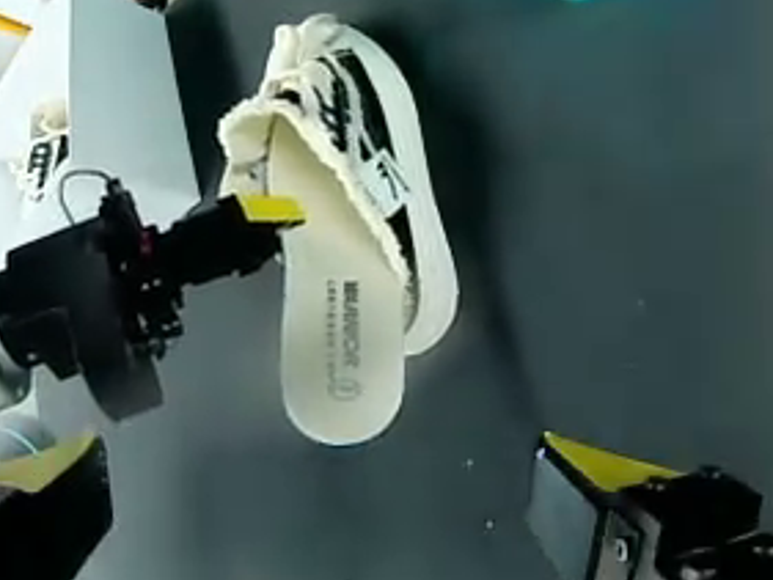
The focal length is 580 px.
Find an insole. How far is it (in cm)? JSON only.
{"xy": [339, 284], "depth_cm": 32.8}
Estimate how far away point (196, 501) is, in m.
0.478
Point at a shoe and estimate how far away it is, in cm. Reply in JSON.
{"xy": [328, 133], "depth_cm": 33.1}
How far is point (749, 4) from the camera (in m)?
0.251
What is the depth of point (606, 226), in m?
0.299
